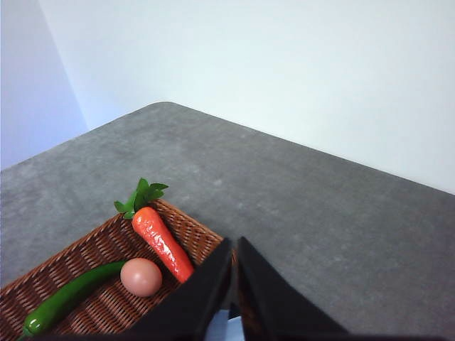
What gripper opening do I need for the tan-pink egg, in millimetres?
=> 51
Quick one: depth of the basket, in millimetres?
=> 400
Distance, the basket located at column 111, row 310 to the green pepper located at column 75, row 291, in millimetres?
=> 50
